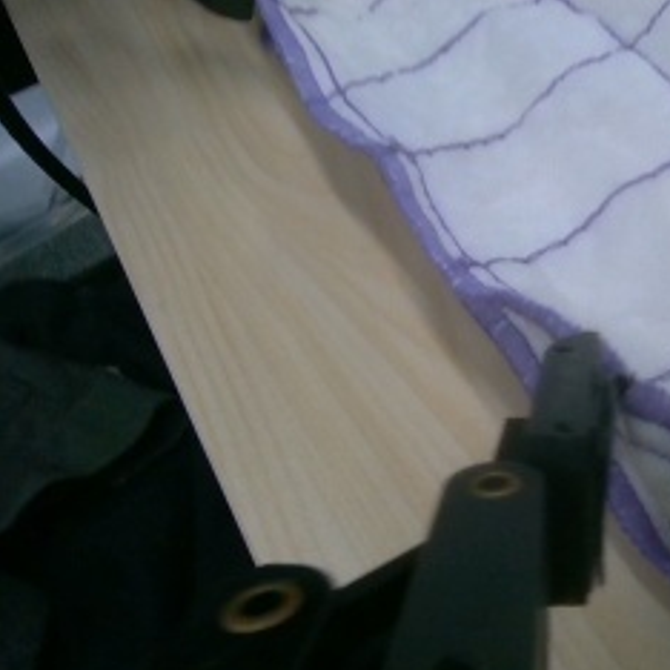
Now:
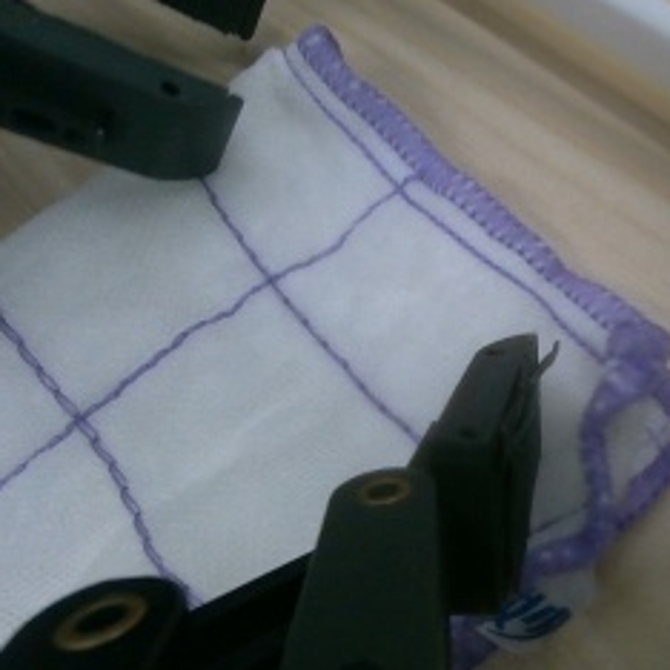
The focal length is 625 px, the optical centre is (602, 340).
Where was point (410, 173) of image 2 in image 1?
out of view
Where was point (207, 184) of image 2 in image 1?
out of view
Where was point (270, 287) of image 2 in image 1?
out of view
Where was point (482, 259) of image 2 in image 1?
out of view
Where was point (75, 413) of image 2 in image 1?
out of view
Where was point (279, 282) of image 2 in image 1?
out of view
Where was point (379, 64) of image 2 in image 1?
out of view
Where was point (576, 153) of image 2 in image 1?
out of view
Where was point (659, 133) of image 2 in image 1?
out of view
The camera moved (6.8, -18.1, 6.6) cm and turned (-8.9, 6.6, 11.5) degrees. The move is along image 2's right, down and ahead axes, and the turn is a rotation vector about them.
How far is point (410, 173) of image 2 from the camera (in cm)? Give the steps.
Same point in image 1: out of view, so can't triangulate
Depth by eye ~ 12.5 cm
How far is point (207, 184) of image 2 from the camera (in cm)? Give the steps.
Same point in image 1: out of view, so can't triangulate
Depth by eye ~ 12.9 cm
